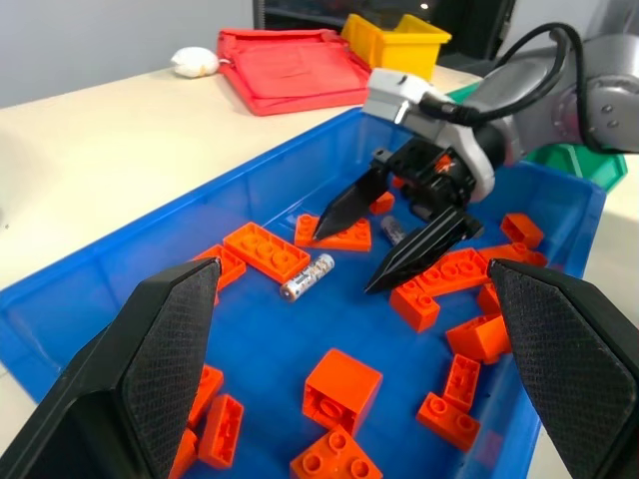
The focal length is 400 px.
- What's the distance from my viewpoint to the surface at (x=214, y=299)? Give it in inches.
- That's 3.8 in.
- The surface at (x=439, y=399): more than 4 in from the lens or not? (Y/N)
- Y
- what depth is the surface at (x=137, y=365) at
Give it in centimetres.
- 5.9 cm, roughly.
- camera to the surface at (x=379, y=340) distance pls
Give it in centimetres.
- Depth: 24.5 cm.
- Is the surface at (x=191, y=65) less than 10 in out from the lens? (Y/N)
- N
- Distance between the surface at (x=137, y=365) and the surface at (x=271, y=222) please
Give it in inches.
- Approximately 10.6 in.
